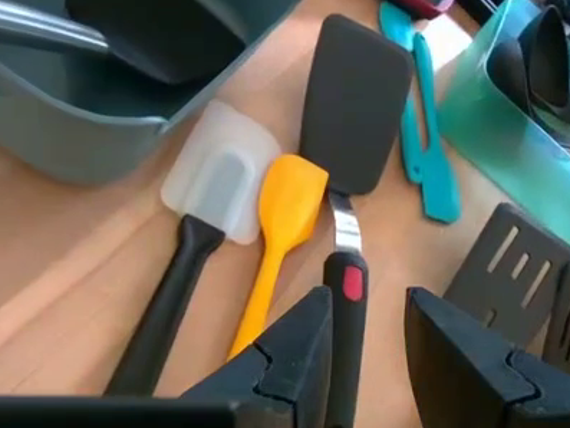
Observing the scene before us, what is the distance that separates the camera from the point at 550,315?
1.032ft

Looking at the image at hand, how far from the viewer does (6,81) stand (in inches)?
6.55

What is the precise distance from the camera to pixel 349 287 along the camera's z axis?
0.250 m

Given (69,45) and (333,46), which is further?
(333,46)

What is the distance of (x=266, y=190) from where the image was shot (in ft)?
0.922

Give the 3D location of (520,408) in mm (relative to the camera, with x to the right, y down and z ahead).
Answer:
(29, 24, 53)

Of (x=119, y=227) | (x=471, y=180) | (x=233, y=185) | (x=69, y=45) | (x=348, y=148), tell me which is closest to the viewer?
(x=69, y=45)

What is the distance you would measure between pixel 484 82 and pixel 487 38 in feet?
0.255

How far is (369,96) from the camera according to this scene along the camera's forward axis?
0.324 m

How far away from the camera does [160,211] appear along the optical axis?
0.832 feet

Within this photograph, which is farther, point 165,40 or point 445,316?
point 165,40

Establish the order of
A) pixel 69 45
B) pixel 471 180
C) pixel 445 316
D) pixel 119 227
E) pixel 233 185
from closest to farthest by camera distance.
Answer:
pixel 445 316
pixel 69 45
pixel 119 227
pixel 233 185
pixel 471 180

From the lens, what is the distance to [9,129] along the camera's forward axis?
0.204 metres

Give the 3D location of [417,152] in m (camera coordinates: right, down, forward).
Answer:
(0.106, -0.049, 0.366)

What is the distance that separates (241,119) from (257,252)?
0.088m

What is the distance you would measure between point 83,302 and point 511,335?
262mm

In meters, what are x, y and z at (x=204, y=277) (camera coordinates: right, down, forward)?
(-0.041, 0.033, 0.246)

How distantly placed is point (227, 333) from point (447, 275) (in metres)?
0.174

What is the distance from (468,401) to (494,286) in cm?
26.8

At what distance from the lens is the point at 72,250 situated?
22.6 centimetres

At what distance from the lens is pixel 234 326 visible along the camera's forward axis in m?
0.243

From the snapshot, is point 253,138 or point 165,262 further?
point 253,138

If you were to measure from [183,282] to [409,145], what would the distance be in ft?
0.712
